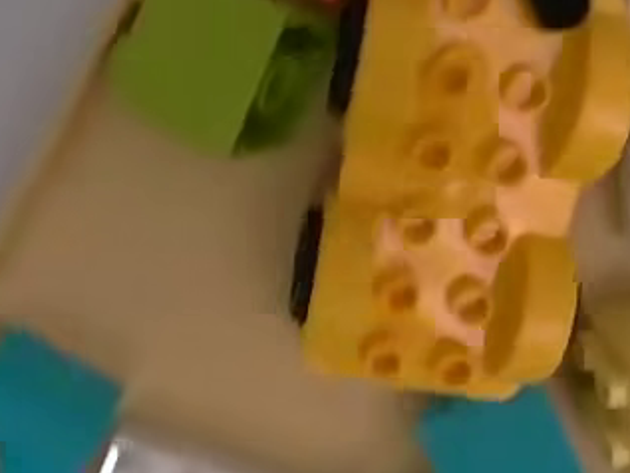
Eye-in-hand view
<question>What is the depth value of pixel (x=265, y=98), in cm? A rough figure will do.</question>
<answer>17 centimeters</answer>
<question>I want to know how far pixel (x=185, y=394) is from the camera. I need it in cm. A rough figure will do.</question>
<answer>21 centimeters</answer>
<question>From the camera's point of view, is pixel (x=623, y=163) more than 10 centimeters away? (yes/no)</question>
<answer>Yes</answer>
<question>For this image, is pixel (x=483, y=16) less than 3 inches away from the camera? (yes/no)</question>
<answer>No</answer>
